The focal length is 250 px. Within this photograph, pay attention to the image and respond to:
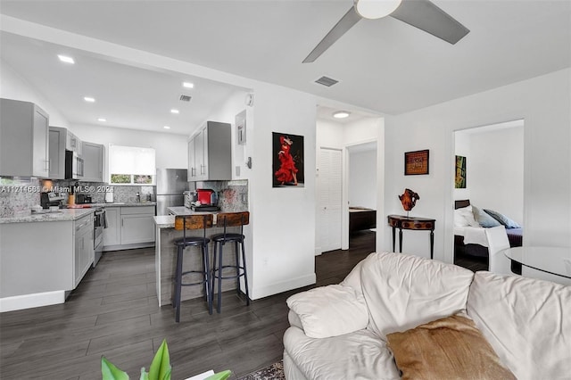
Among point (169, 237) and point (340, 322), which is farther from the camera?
point (169, 237)

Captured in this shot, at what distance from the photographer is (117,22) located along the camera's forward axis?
79.7 inches

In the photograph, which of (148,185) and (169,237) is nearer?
(169,237)

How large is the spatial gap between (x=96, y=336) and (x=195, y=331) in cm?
87

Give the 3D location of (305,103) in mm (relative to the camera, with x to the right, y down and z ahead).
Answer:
(277, -1187, 3467)

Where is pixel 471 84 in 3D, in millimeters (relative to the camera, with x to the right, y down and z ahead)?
(2300, -1307, 3107)

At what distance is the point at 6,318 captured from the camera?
2.57 meters

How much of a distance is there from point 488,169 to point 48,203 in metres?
8.59

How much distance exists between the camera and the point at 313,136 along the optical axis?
3.57m

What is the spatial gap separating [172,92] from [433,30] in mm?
3326

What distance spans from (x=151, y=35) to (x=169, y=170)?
4.08m

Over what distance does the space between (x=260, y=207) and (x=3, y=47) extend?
3081 mm

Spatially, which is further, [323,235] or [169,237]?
[323,235]

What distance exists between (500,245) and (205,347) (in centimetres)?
309

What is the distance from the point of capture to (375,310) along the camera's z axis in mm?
1663

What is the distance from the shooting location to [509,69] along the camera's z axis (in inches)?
106

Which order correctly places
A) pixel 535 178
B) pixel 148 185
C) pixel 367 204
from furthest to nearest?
pixel 367 204, pixel 148 185, pixel 535 178

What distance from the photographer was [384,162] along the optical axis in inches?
178

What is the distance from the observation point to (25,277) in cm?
277

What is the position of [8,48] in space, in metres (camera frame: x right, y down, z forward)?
(-2.81, -1.43, 2.55)

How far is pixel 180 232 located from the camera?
118 inches

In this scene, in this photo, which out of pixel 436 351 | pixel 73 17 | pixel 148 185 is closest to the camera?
pixel 436 351

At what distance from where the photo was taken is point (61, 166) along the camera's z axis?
385 centimetres
